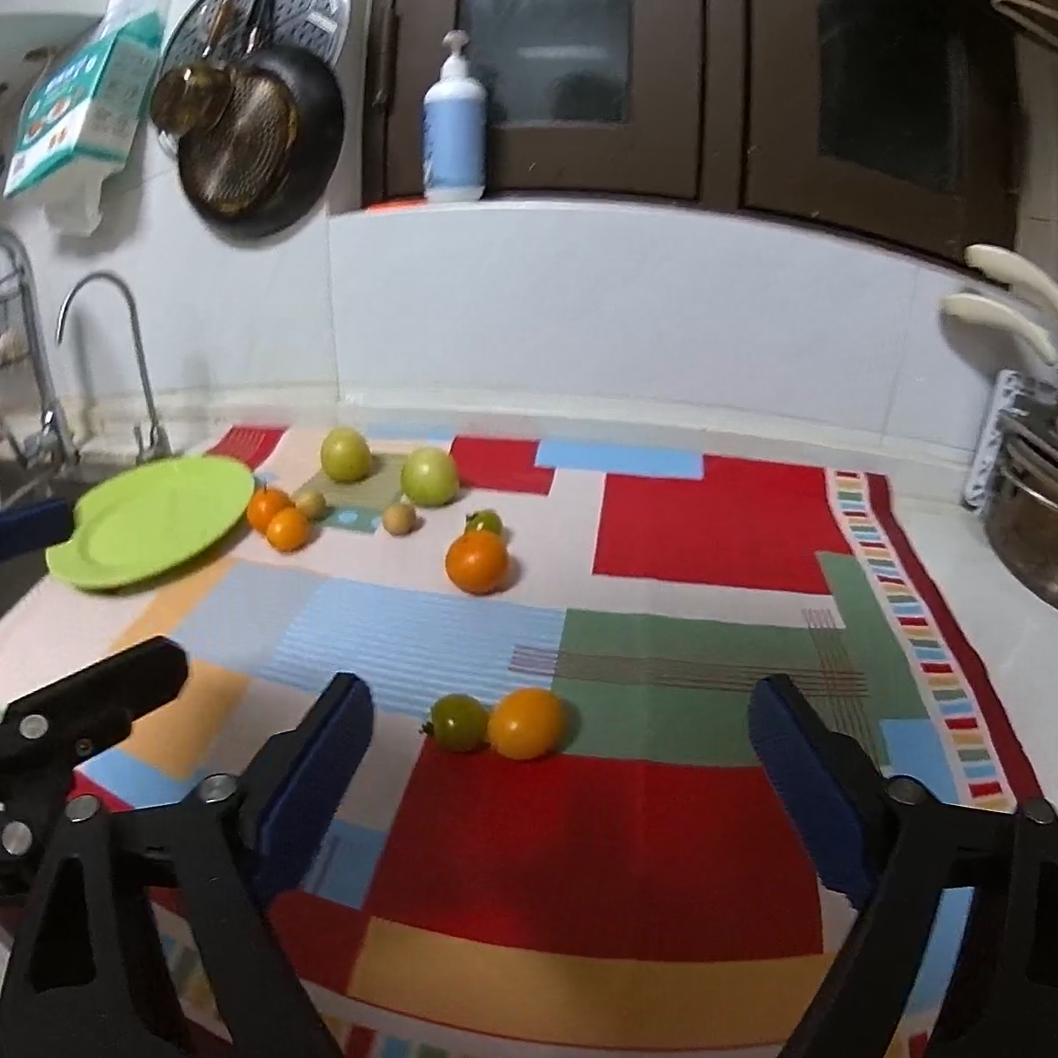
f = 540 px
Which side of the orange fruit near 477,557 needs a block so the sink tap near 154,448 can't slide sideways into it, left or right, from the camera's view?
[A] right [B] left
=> [B]
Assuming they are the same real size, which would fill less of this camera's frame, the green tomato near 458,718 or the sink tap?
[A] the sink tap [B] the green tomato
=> [A]
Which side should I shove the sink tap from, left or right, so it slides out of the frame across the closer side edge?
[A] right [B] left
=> [A]
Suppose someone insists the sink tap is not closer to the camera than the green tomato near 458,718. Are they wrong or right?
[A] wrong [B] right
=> [B]
